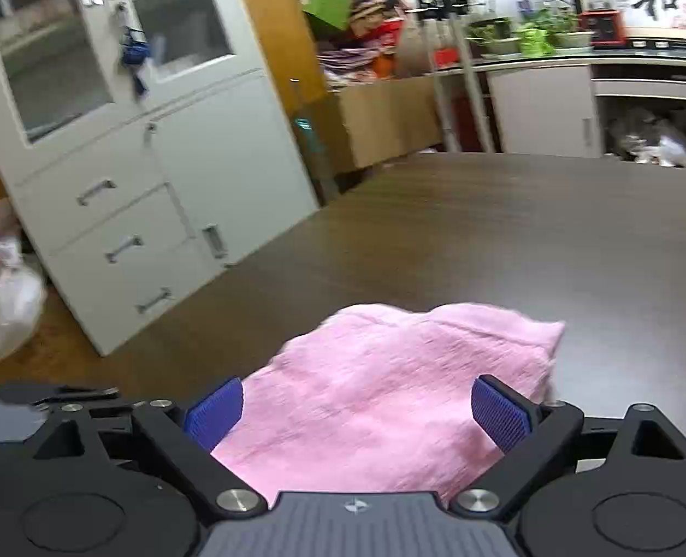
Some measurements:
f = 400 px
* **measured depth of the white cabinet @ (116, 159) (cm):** 94.2
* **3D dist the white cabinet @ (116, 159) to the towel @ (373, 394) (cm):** 104.7
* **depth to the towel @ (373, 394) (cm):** 19.3
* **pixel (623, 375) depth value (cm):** 18.1
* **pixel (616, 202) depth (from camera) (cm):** 34.0
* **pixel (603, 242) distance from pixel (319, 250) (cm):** 29.1
